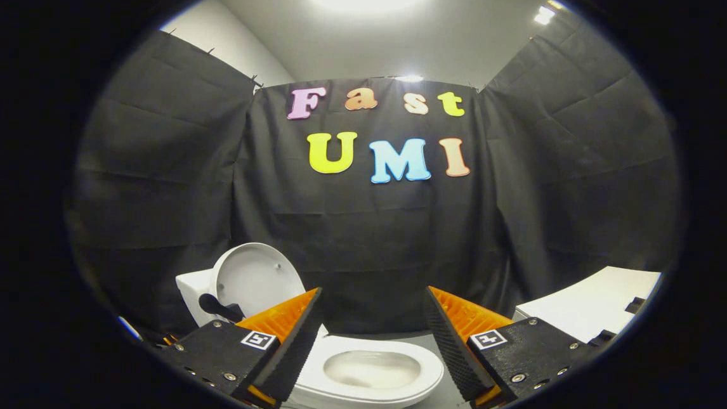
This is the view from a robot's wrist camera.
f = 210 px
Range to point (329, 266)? 1.091 metres.
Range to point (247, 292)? 0.399 metres.
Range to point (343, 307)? 1.047 metres.
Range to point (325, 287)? 1.068 metres.
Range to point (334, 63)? 2.377 metres.
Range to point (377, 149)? 1.248 metres.
